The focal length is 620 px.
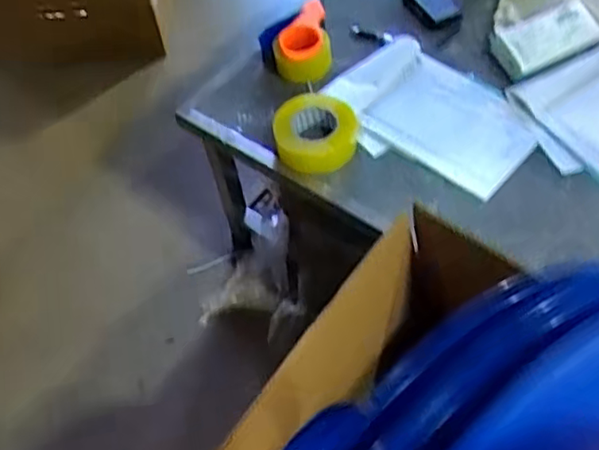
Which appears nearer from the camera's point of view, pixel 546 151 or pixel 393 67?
pixel 546 151

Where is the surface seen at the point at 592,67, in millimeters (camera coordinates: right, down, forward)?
(519, -278, 1105)

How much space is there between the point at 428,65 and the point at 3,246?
101.5 cm

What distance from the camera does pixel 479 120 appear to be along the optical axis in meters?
1.047

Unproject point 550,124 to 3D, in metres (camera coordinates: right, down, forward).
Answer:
(0.421, -0.169, 1.046)

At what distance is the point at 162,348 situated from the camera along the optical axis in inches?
58.16

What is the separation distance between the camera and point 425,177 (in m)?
1.012

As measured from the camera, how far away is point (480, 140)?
3.349 feet

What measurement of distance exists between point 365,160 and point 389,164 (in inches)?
2.16

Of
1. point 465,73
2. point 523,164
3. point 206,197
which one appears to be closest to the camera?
point 523,164

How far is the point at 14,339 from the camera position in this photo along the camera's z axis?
147.8 cm

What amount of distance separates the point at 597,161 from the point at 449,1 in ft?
1.421

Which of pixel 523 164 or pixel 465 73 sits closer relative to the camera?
pixel 523 164

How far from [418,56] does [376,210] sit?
32.2 cm

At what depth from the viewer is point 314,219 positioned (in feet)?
4.301

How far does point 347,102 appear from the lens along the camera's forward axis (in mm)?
1077

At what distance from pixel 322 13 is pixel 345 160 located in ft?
1.145

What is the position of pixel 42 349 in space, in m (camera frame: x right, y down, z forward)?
(-0.613, 0.296, 1.486)

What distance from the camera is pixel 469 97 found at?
109.0 cm

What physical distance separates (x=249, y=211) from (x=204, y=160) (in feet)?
0.521

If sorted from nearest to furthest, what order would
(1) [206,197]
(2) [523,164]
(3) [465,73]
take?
1. (2) [523,164]
2. (3) [465,73]
3. (1) [206,197]

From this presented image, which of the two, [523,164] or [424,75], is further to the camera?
[424,75]

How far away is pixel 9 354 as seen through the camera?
1.483m
